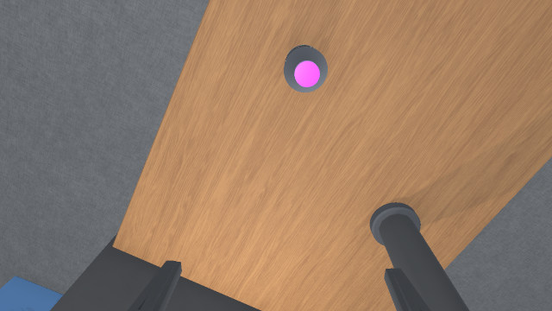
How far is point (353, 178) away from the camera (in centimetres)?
56.5

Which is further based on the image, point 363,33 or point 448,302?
point 363,33

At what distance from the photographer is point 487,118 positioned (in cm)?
51.4

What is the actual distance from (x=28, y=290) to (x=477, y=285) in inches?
87.98

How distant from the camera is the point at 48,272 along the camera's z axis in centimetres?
158.5

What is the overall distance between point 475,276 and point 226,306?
4.449ft

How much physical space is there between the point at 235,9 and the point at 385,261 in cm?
54.6

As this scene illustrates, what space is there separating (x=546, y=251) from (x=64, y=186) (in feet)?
7.233

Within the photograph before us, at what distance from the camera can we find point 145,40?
3.750ft

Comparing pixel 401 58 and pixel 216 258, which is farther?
pixel 216 258

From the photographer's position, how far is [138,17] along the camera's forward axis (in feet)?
3.660

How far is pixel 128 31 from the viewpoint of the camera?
3.723ft

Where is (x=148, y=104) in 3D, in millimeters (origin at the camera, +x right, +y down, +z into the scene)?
(-509, -202, 1234)

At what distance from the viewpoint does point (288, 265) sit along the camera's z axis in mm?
646

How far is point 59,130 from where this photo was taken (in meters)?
1.293

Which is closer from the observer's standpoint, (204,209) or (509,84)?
(509,84)

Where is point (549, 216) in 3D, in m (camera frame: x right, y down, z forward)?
(1.185, 0.263, 1.333)
